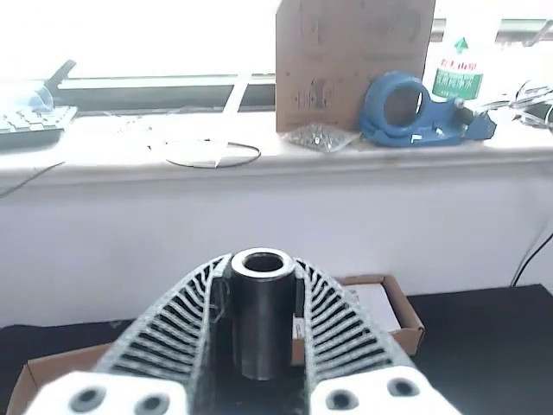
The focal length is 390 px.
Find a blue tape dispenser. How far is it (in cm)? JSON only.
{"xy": [414, 107], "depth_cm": 47.7}
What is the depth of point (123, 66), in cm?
60.5
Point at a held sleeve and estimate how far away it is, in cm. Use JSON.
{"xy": [262, 328], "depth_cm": 12.5}
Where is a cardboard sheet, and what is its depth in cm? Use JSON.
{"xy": [354, 60], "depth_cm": 46.3}
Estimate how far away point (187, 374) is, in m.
0.085
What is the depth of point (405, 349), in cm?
53.3
